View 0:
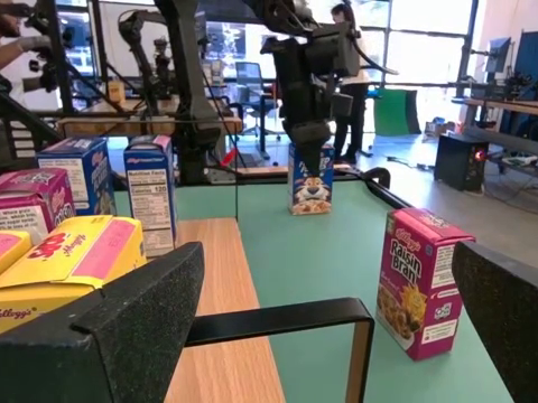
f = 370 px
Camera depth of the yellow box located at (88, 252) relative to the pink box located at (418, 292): closer.
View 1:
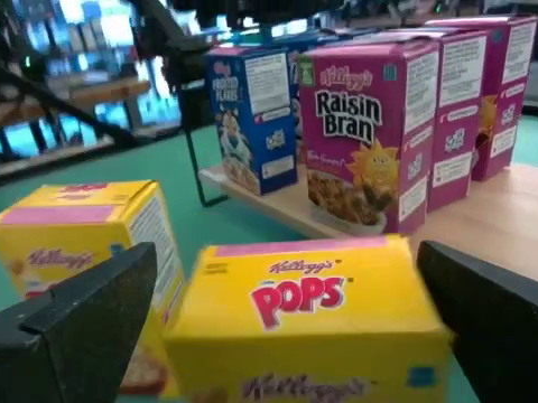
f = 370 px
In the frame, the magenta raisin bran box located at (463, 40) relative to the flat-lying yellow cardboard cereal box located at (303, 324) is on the right.
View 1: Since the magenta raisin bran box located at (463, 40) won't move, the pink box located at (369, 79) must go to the right in the image to meet it.
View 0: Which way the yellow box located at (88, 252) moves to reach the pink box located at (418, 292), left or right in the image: right.
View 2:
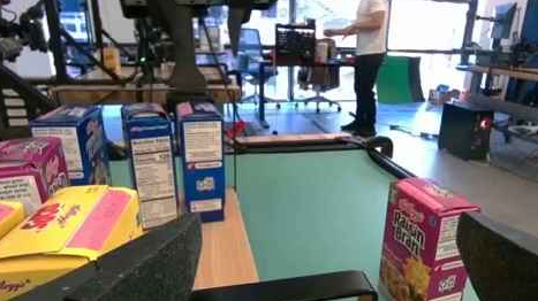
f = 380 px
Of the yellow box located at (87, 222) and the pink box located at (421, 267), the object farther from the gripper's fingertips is the pink box.
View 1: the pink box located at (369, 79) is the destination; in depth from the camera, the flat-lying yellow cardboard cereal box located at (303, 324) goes farther
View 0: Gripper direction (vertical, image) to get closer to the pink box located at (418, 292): down.
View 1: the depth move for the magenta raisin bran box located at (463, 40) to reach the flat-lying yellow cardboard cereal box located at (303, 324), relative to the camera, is closer
